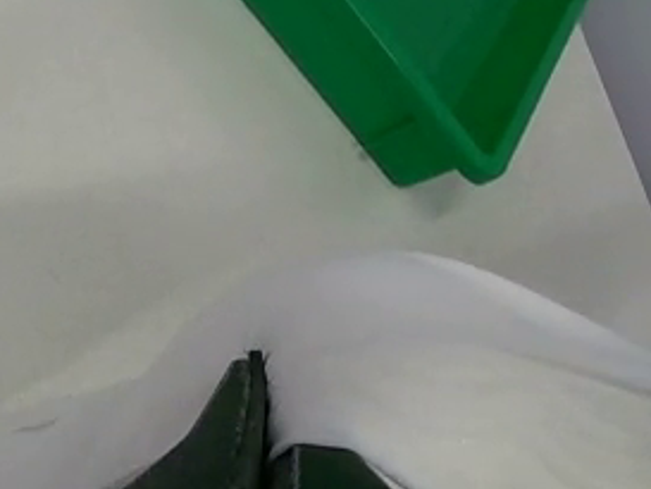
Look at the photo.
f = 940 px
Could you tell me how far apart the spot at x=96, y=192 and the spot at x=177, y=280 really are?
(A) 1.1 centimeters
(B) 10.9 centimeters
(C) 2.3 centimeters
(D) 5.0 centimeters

D

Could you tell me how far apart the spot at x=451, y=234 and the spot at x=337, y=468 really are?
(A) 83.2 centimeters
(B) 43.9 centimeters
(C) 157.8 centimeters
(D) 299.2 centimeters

B

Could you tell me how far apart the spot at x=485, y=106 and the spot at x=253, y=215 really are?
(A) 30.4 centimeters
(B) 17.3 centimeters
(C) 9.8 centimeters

B

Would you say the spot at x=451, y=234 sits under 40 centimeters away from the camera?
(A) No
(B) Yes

A

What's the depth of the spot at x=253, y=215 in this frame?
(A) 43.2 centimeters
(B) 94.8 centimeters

A

